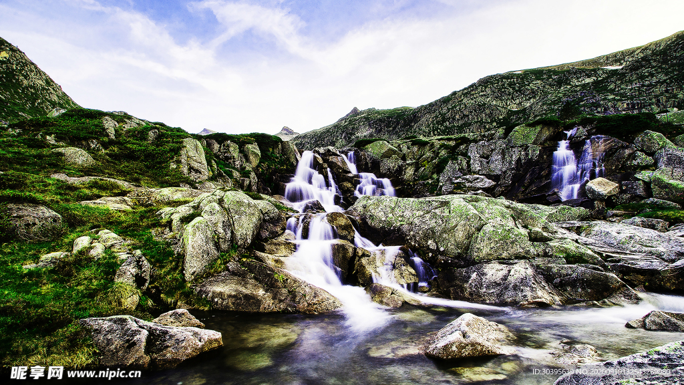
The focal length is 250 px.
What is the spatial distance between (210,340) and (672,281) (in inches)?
843

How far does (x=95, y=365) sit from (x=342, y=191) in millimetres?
31604

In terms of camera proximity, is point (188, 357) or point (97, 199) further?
point (97, 199)

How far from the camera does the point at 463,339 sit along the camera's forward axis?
7.56m

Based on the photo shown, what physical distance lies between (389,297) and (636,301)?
11756 mm

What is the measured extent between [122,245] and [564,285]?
22013mm

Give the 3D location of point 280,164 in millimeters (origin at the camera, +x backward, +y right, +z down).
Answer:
(-38812, -9631, -4321)

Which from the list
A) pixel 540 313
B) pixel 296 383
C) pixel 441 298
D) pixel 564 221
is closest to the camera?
pixel 296 383

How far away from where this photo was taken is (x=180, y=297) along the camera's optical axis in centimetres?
1157

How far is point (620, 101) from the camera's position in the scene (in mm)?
64125

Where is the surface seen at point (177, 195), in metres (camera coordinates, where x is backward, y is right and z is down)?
(-18.41, -12.17, 0.22)

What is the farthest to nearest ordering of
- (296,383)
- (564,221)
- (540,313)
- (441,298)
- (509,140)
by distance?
1. (509,140)
2. (564,221)
3. (441,298)
4. (540,313)
5. (296,383)

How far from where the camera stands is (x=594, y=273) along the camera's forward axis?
12906 mm

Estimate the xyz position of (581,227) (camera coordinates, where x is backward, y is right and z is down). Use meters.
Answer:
(-18.95, 18.23, 2.67)

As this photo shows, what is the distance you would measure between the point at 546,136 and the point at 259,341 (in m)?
41.7

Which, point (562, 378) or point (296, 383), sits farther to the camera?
point (296, 383)

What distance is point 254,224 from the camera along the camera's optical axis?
16.5m

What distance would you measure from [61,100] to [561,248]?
10536 cm

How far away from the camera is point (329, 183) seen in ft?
124

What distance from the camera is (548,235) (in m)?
15.9

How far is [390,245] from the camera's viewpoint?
18.6 metres

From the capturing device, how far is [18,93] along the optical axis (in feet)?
183
